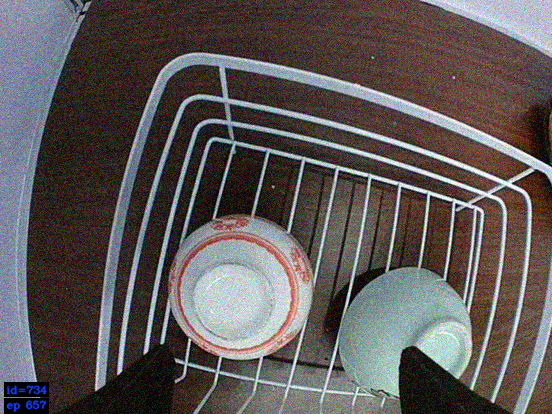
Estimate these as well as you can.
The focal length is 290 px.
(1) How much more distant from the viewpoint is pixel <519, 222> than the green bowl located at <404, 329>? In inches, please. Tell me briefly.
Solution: 3.9 in.
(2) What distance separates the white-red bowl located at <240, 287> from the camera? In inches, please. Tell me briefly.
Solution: About 6.4 in from the camera.
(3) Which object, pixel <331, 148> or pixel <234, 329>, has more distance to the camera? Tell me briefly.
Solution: Probably pixel <331, 148>.
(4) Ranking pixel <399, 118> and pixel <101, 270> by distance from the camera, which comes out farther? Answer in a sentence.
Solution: Pixel <399, 118> is deeper.
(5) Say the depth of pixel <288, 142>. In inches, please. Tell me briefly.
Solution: Close to 10.5 in.
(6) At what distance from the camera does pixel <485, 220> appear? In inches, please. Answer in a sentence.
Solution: The depth is 10.7 in.
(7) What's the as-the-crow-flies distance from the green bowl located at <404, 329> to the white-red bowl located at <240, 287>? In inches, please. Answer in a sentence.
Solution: It comes to 4.5 in.
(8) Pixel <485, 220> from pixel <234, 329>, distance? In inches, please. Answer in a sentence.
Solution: That's roughly 11.2 in.
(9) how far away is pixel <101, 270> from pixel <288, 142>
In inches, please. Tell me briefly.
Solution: About 8.6 in apart.
